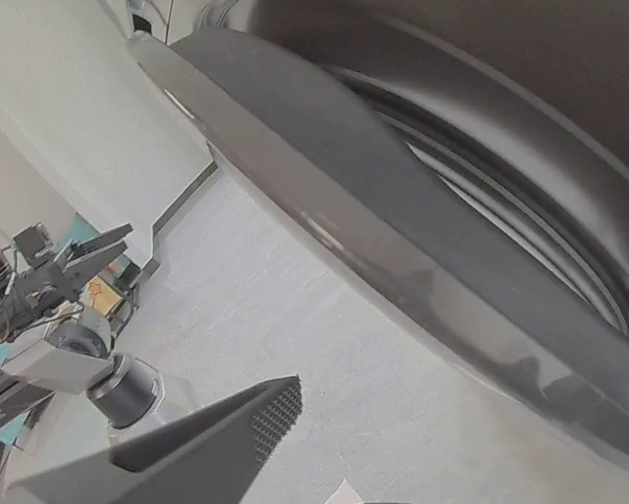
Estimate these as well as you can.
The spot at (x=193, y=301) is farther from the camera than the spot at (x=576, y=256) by 78.3 inches.
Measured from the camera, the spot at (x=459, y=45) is 3.1 inches away.
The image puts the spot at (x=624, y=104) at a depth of 2.1 inches.
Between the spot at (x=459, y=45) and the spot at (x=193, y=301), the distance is 85.4 inches.
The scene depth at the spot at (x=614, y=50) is 1.8 inches.
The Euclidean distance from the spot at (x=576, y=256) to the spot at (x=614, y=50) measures 4.1 inches.
